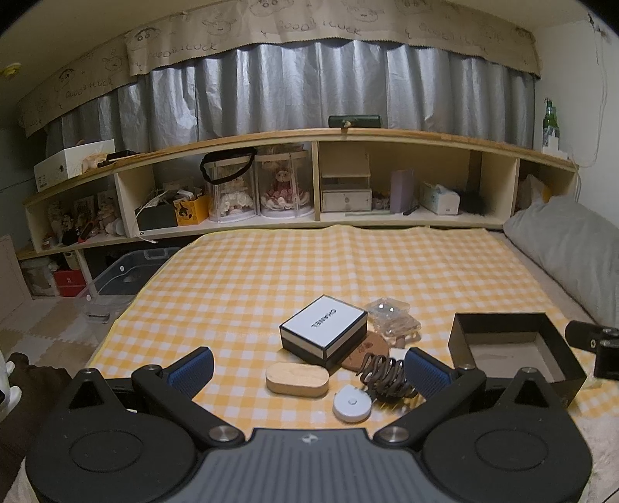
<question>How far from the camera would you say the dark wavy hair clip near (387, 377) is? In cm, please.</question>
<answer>36.8 centimeters</answer>
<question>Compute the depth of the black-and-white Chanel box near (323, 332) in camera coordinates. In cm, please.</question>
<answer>44.0 centimeters</answer>
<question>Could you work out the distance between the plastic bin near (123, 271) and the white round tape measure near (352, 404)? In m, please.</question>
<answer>0.939 meters</answer>
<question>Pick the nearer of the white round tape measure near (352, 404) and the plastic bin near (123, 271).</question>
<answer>the white round tape measure</answer>
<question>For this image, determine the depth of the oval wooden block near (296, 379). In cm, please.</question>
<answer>39.4 centimeters</answer>
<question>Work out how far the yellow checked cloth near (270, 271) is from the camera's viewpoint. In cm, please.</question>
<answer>68.9 centimeters</answer>
